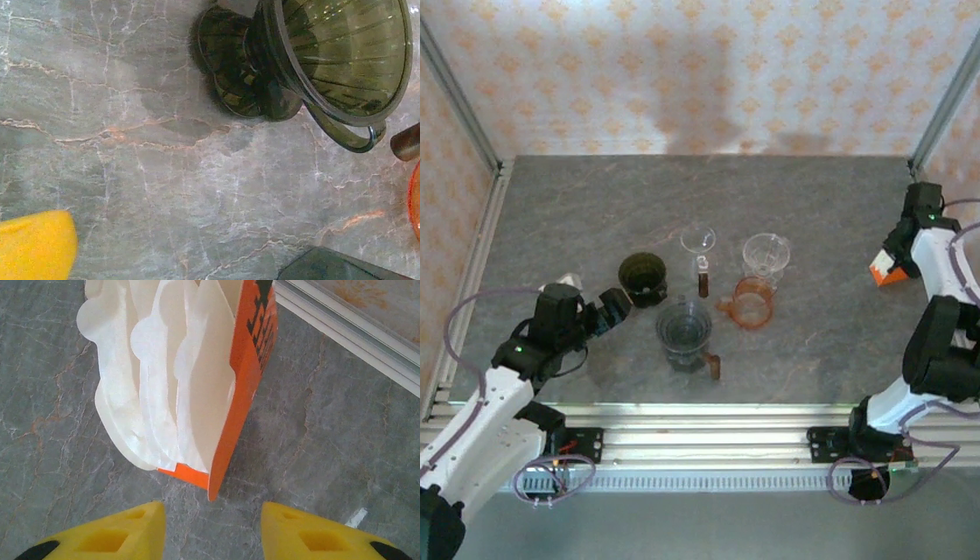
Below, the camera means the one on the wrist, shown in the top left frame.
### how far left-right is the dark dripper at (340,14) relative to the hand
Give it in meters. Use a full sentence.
Measured left/right from the fingertips, the dark dripper at (340,14) sits 0.055 meters to the right.

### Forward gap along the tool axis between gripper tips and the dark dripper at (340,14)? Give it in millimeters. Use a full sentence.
Depth-wise, along the approach, the dark dripper at (340,14) lies in front of the fingers by 149 millimeters.

